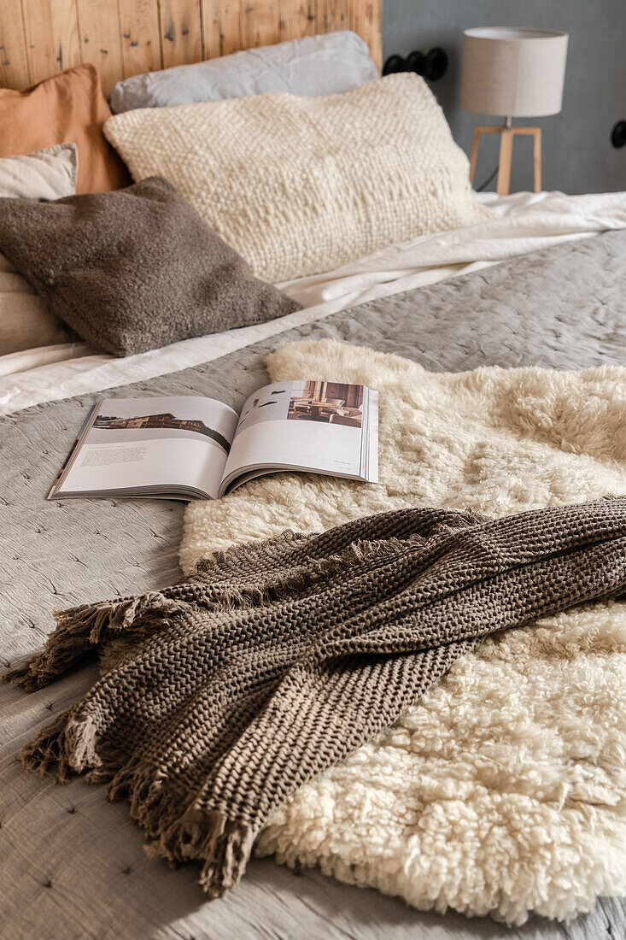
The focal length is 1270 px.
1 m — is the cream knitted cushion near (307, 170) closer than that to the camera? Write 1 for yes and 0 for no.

0

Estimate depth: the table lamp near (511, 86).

3.05 m

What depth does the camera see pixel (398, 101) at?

2.57 m

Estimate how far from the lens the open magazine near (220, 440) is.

1.67 m

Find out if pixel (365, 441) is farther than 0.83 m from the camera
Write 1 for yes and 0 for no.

1

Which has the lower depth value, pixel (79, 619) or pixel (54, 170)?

Pixel (79, 619)

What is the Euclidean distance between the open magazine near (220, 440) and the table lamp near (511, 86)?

1.74 m

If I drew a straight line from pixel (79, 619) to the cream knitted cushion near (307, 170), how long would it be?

1.28 m

